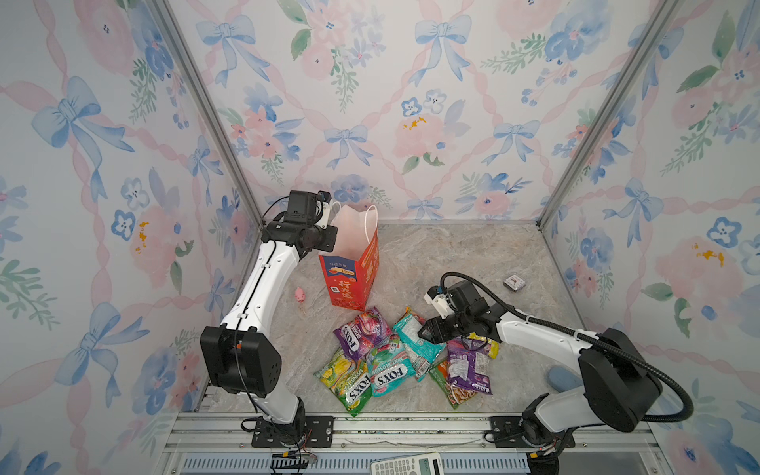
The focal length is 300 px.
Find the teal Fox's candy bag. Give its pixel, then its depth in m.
(389, 368), 0.810 m
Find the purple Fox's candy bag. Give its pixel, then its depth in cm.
(367, 331), 87.3 cm
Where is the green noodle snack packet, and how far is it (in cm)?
(455, 395), 80.2 cm
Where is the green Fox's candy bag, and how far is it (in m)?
(348, 377), 0.810 m
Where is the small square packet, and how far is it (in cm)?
(513, 282), 102.4 cm
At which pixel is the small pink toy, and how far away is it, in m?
(299, 295), 0.988 m
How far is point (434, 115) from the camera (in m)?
0.932
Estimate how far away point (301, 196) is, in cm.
62.2
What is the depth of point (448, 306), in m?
0.800
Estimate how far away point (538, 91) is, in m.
0.875
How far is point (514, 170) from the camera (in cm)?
107.7
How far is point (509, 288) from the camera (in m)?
1.018
